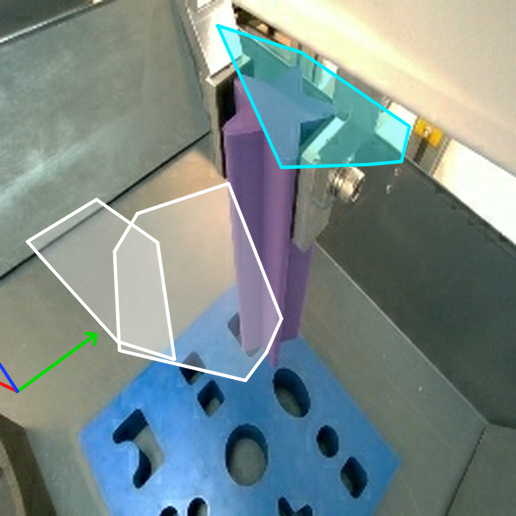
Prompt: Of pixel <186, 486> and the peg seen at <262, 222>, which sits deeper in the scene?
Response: Pixel <186, 486>.

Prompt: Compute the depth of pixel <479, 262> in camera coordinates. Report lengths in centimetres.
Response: Around 32.3 centimeters.

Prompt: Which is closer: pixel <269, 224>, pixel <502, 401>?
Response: Pixel <269, 224>.

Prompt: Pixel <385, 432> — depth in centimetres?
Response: Around 37.4 centimeters.

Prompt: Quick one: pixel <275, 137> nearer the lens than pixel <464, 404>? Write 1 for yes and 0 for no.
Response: 1

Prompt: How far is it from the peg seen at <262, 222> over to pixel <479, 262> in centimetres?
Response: Around 29.0 centimeters.

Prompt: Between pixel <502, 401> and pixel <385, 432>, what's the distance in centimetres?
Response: Around 13.6 centimeters.

